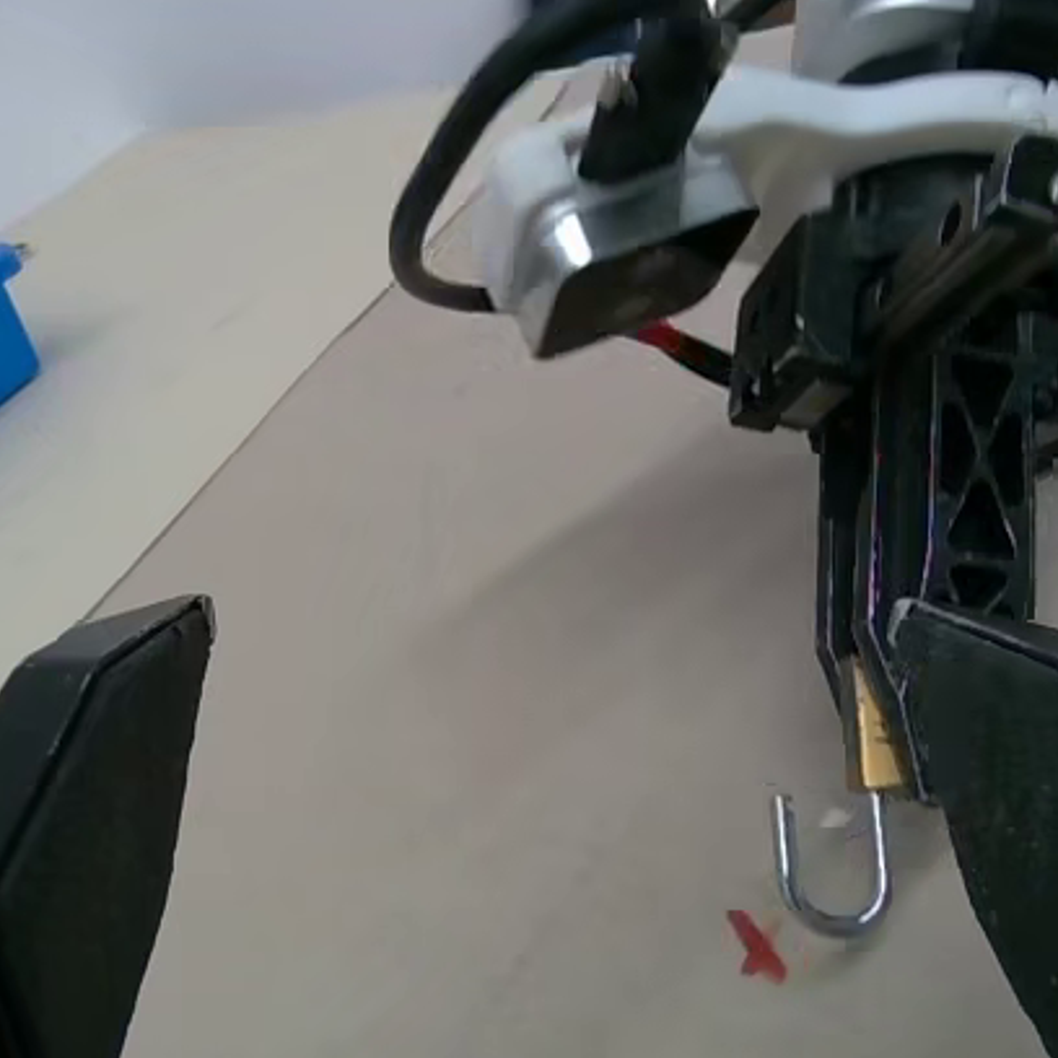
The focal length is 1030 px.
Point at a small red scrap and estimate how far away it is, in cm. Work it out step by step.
Pixel: (758, 947)
Edges: (735, 910), (771, 982)
Span in the image = √((771 − 735)² + (982 − 910)²) = 80 px
Physical span ≈ 1.3 cm
Depth = focal length × physical span ÷ span in the image = 1030 × 1.3 ÷ 80 = 16.7 cm
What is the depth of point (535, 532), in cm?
27.7
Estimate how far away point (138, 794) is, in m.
0.080
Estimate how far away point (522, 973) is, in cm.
18.0
